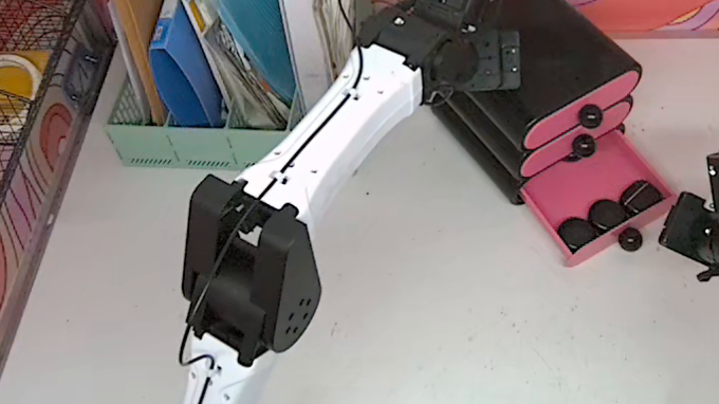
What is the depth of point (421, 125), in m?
1.115
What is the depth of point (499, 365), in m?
0.897
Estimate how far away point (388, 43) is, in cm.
67.2
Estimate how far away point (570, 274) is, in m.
0.966
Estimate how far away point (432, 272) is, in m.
0.967
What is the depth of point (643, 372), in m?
0.892
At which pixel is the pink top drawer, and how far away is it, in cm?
(590, 113), 92.9 cm
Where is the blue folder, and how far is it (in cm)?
(187, 80), 94.9 cm
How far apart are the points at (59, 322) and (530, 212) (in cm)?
59.4
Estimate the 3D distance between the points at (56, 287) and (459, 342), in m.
0.515
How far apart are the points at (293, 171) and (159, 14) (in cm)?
45.7
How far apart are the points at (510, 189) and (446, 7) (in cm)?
34.4
